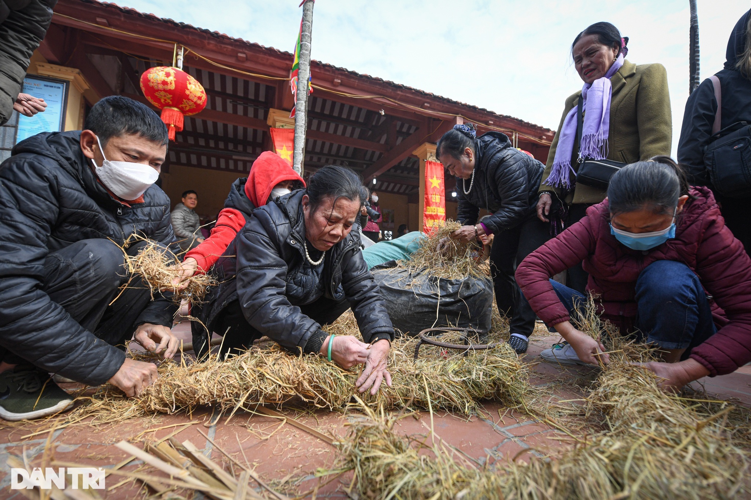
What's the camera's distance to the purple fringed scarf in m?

It's 1.68m away.

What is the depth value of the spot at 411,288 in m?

Somewhere near 1.78m.

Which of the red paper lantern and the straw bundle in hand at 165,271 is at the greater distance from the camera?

The red paper lantern is further.

